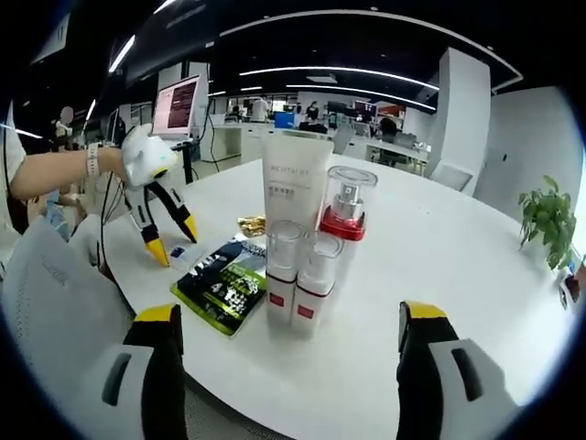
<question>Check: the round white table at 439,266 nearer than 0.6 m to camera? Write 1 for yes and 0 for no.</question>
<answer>1</answer>
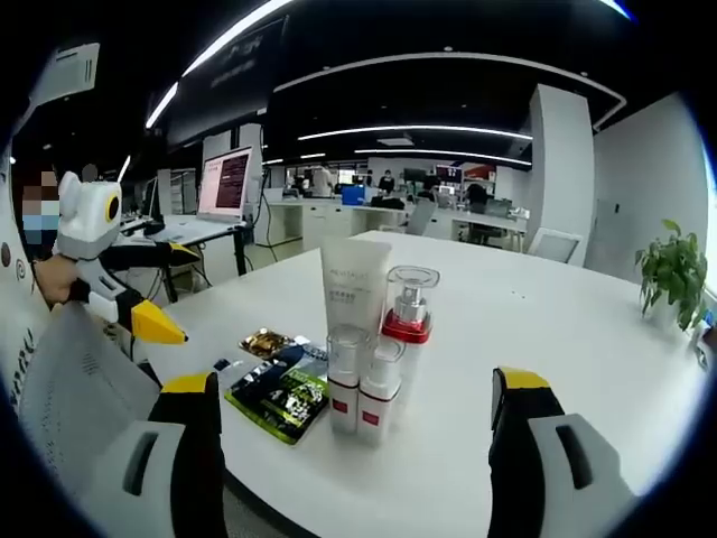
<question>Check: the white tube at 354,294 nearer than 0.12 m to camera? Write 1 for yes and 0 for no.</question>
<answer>0</answer>
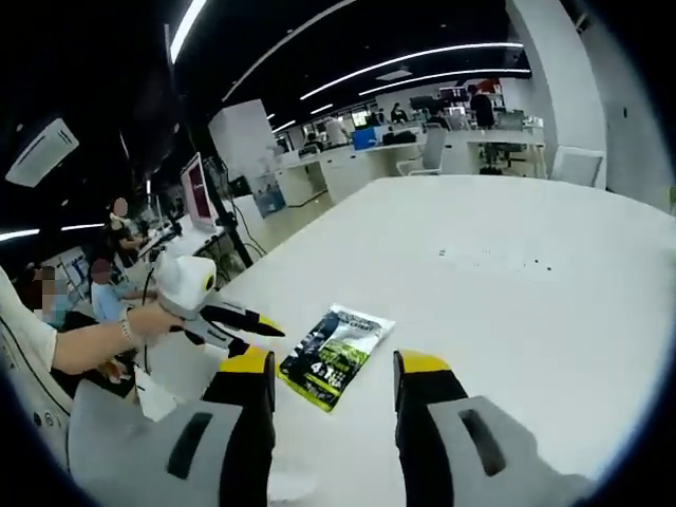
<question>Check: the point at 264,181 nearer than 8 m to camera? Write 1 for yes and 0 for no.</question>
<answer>1</answer>
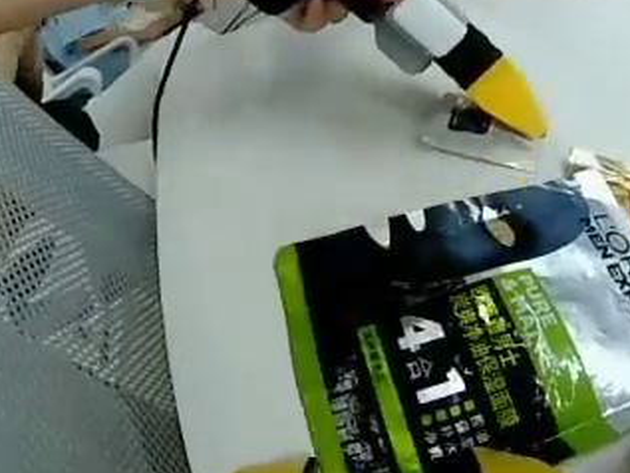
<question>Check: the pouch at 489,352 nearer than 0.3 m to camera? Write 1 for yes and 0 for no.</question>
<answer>1</answer>
